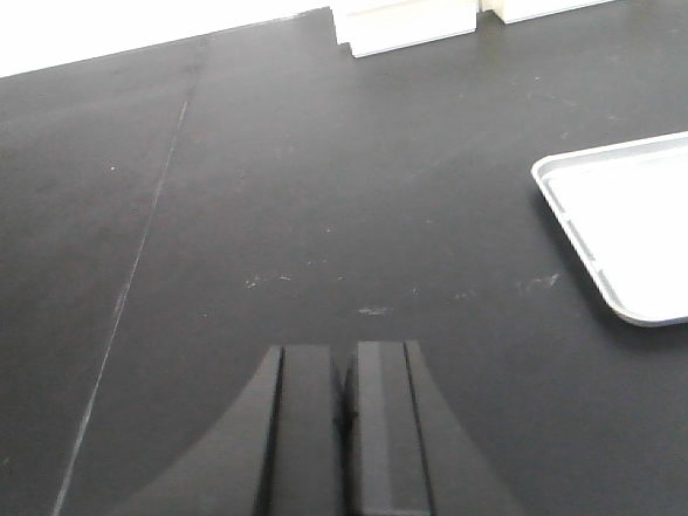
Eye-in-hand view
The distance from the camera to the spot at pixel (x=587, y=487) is 22 cm.
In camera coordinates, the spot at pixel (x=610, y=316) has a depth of 28 cm.
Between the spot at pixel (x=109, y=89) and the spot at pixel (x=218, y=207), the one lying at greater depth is the spot at pixel (x=109, y=89).
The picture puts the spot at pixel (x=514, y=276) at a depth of 31 cm.
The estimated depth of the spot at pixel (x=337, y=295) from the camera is 32 cm.
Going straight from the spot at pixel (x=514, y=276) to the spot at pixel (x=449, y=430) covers 24 cm.
